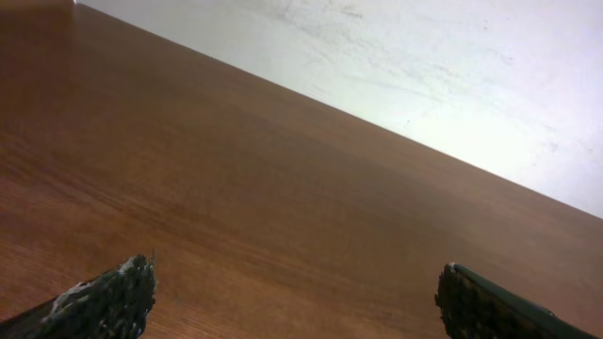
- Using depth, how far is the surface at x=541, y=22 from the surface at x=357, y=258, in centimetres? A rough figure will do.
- 48 centimetres
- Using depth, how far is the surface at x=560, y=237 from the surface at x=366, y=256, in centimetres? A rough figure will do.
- 41 centimetres
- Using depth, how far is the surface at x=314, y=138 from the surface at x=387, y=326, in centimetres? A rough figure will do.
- 30 centimetres
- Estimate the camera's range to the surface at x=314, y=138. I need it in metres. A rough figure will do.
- 0.51 metres
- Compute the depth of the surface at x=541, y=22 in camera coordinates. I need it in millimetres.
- 482 millimetres
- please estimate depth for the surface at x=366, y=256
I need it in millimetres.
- 343 millimetres
